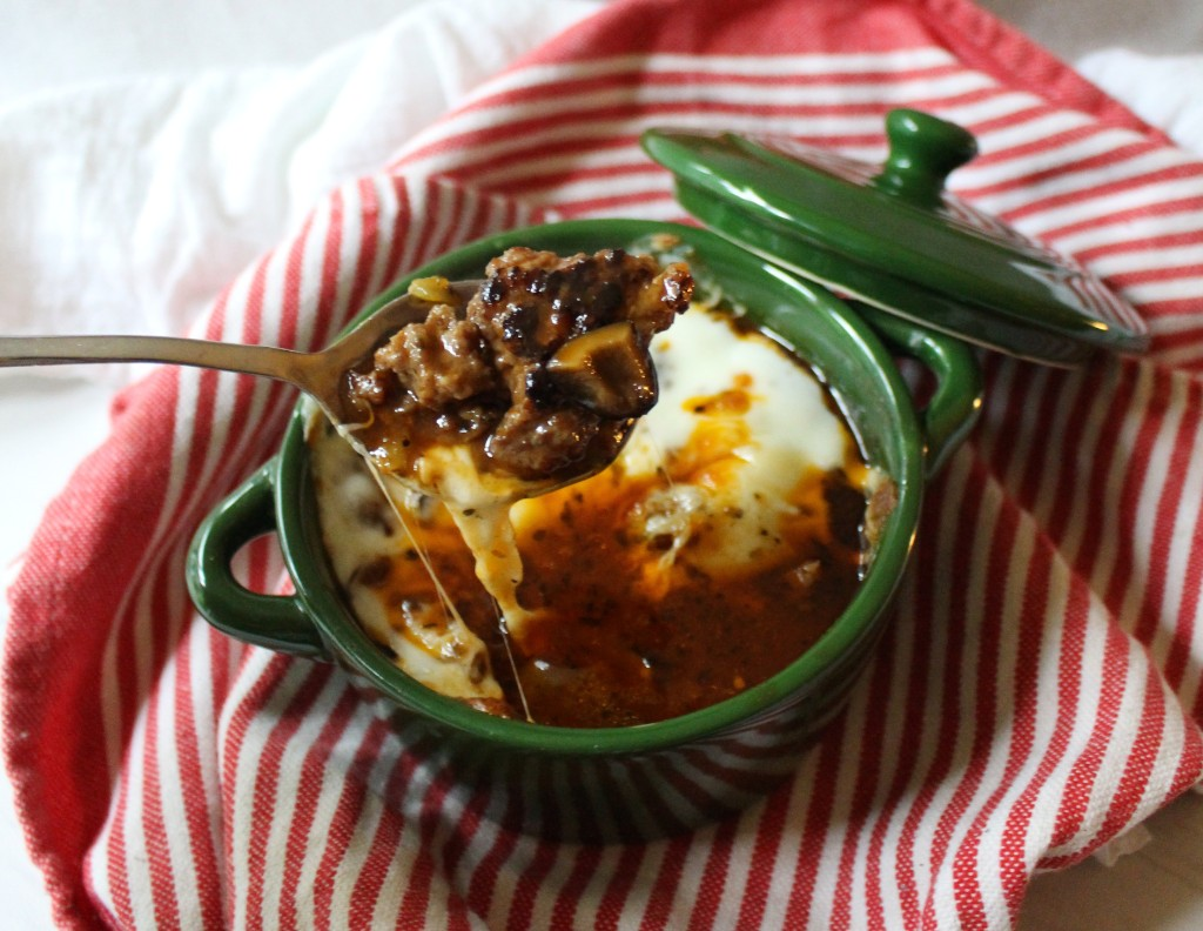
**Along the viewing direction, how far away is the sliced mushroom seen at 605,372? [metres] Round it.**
0.29 m

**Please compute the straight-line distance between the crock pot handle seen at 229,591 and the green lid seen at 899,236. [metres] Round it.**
0.13 m

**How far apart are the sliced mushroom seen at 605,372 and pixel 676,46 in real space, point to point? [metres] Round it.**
0.14 m

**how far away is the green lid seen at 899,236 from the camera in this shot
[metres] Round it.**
0.32 m

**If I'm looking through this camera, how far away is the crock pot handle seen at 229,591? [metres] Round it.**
0.30 m

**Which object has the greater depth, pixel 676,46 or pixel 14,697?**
pixel 676,46

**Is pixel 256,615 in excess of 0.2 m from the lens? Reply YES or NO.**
YES

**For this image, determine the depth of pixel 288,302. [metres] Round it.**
0.36 m

